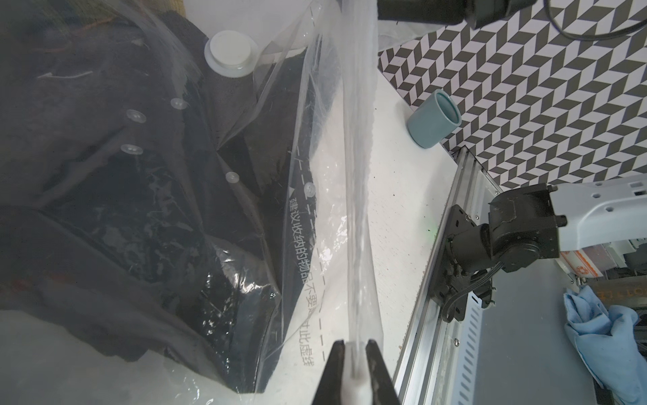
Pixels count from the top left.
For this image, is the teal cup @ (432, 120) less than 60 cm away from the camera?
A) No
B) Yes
B
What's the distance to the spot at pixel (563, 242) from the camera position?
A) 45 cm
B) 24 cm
B
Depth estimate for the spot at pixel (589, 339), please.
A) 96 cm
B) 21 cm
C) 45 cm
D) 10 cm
C
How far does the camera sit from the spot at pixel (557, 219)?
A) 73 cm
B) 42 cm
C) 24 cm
C
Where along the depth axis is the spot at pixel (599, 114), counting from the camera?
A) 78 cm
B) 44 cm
B
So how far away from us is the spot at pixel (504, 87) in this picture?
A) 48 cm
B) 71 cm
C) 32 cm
A
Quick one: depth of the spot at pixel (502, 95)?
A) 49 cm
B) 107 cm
A
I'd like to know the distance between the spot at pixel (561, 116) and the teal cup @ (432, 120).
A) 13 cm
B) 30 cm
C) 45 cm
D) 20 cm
B
